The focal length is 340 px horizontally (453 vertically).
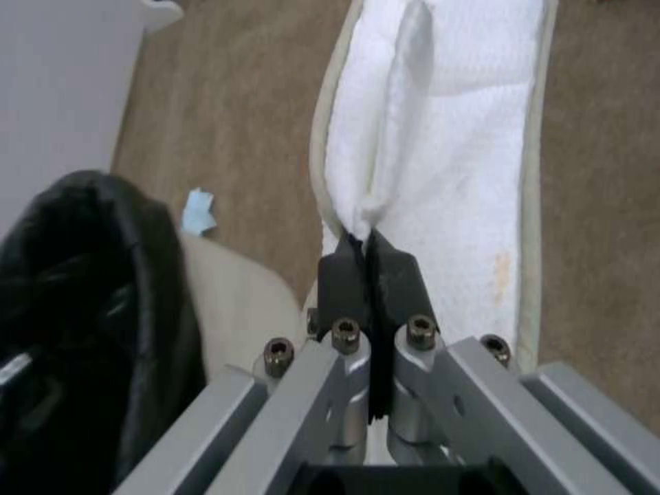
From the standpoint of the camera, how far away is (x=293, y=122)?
78.3cm

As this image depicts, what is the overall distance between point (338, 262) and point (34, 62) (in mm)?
968

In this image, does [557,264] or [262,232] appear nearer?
[557,264]

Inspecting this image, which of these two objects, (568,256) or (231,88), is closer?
(568,256)

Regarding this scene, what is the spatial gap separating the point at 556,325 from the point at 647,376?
109 mm

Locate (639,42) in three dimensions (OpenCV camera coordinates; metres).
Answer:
(0.560, -0.277, 0.604)

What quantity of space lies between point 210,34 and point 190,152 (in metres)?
0.339

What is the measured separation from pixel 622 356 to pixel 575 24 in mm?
491

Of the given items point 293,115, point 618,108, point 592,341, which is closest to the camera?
point 592,341

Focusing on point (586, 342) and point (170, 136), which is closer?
point (586, 342)

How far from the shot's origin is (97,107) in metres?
0.882

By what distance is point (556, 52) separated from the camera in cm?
64.5

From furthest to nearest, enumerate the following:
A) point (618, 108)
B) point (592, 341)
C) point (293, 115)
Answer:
point (293, 115), point (618, 108), point (592, 341)

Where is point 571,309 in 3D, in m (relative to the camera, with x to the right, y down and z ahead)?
(0.361, 0.070, 0.496)

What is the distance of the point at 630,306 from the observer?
0.476m

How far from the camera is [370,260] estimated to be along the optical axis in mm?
127

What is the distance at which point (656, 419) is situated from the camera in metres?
0.426

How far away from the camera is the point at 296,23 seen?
908 mm

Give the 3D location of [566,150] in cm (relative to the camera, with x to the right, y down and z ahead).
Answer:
(41.2, -12.6, 57.7)

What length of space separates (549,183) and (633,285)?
164 mm

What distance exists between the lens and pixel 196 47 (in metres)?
1.002

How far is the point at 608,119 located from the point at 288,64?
26.78 inches

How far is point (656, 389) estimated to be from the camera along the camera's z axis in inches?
17.20
